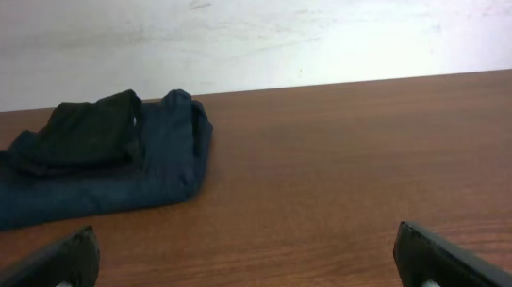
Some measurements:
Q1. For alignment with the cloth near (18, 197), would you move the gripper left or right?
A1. left

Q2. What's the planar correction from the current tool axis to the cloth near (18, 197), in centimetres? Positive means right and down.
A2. [-24.5, 13.3]

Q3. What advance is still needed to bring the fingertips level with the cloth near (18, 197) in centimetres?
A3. 18.7

